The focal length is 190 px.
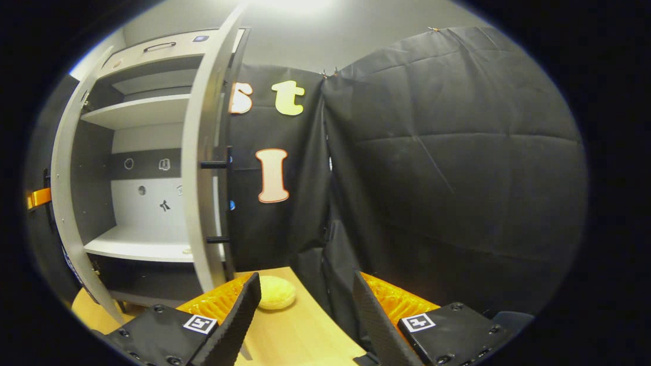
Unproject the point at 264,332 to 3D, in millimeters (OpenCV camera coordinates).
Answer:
(-179, 538, 401)

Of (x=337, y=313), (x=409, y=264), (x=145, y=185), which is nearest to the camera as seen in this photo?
(x=145, y=185)

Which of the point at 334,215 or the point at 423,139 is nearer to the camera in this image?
the point at 423,139

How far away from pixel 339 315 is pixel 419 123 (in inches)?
44.14

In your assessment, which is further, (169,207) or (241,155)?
(241,155)

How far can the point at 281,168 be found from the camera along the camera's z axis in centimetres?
95.6

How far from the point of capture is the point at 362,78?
828mm

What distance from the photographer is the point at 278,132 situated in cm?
96.0

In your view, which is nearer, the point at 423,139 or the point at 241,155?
the point at 423,139

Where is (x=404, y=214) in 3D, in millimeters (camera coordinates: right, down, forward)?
(295, 128, 655)

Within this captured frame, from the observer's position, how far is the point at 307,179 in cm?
104.9

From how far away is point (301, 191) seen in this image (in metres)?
1.040

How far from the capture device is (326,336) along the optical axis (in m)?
0.406

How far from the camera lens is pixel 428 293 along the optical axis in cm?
51.9

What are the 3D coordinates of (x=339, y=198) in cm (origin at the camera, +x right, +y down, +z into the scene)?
(7.7, 9.7, 102.0)

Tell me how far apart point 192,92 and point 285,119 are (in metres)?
0.900

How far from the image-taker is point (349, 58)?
117.3 cm

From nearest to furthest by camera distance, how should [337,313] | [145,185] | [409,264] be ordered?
[145,185], [409,264], [337,313]

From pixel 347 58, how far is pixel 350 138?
35.04 inches

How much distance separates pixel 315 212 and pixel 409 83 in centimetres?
85.8

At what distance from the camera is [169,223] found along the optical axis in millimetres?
464

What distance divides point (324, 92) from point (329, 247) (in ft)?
3.551

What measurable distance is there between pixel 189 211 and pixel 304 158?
0.924 metres
